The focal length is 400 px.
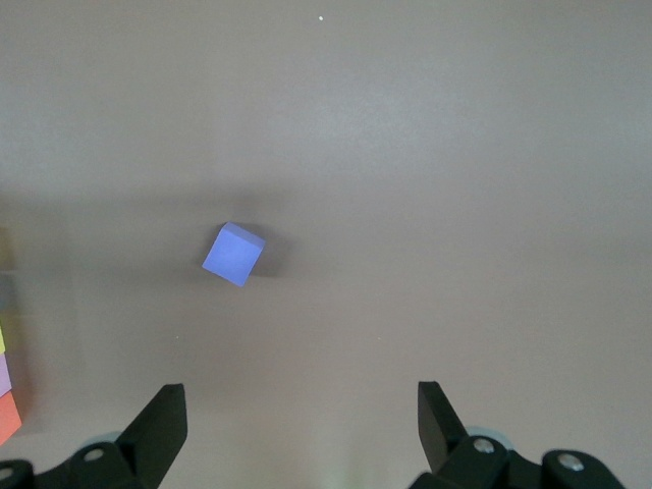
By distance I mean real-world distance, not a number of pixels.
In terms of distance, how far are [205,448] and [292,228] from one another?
1.307 ft

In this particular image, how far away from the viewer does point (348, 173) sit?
56.6cm

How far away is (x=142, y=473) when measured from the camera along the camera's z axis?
11.7 cm

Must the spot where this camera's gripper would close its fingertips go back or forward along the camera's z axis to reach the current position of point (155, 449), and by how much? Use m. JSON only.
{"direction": "back", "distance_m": 0.041}

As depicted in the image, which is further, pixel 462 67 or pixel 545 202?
pixel 545 202

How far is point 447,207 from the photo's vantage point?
58.7cm

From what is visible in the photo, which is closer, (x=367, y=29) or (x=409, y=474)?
(x=367, y=29)

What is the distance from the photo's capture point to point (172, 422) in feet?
0.452

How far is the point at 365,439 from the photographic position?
66.7cm

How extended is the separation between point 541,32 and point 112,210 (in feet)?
2.128

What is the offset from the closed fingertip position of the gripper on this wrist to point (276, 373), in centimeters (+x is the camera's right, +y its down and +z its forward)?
(-7.2, 14.3, 46.3)

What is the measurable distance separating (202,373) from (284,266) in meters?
0.218

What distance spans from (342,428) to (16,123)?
65.7 centimetres

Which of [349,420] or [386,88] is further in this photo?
[349,420]

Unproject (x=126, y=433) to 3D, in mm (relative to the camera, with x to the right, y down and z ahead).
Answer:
(-59, 55, 115)

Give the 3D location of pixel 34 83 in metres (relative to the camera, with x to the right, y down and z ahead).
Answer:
(-0.385, -0.213, 0.511)

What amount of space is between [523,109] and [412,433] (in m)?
0.546

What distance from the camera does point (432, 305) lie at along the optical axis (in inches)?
24.40

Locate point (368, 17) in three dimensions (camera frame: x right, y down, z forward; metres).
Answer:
(0.053, -0.305, 0.522)

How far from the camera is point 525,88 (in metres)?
0.556

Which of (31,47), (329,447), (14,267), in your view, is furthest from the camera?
(329,447)

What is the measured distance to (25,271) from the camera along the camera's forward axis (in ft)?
1.846

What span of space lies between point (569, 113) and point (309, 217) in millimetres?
408

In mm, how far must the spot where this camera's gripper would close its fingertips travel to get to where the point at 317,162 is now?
434

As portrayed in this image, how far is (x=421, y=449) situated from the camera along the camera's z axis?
680 mm

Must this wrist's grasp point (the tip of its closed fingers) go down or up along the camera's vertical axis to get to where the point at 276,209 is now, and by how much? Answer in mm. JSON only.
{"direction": "up", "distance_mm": 113}

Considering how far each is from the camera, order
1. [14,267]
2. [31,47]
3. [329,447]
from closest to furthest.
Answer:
[31,47], [14,267], [329,447]
